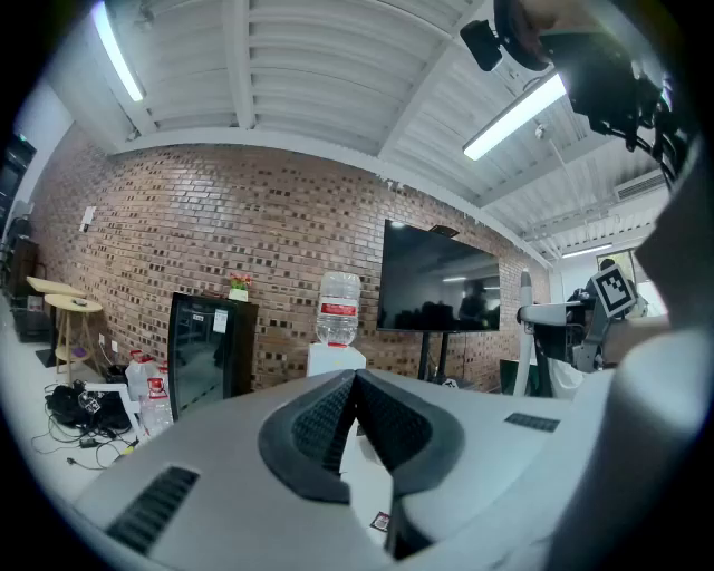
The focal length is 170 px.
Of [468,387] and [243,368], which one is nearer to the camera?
[243,368]

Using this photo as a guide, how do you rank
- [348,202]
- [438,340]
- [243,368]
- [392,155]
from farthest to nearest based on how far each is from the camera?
[392,155]
[438,340]
[348,202]
[243,368]

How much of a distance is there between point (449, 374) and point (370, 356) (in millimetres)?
1021

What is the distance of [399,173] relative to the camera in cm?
174.3

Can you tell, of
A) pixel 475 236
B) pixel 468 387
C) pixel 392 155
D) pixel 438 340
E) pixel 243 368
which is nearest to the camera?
pixel 243 368

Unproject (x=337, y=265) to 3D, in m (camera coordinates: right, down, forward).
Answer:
(-0.167, -0.142, 1.363)

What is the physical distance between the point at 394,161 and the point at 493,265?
66.78 inches

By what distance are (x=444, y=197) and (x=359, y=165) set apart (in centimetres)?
118.4

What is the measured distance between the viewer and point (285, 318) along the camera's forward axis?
46.57 inches

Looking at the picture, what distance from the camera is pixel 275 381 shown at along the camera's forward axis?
1.094 metres

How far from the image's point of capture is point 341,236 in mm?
1408

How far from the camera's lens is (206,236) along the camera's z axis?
1.053 metres

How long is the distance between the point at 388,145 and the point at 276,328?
6.846 ft

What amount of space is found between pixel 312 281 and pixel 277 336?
494 mm

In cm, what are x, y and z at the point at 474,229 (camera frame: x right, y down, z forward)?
(166.5, -77.4, 206.6)

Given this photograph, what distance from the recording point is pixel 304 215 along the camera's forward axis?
4.344 feet

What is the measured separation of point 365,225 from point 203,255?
54.42 inches

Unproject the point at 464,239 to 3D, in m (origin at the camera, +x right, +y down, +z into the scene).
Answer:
(1.384, -0.573, 1.939)

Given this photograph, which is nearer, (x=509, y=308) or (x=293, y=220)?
(x=293, y=220)

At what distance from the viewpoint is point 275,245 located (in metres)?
1.222

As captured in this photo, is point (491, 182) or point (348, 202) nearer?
point (348, 202)

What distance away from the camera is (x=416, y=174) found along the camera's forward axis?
1.846 meters

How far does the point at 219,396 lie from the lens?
24.50 inches
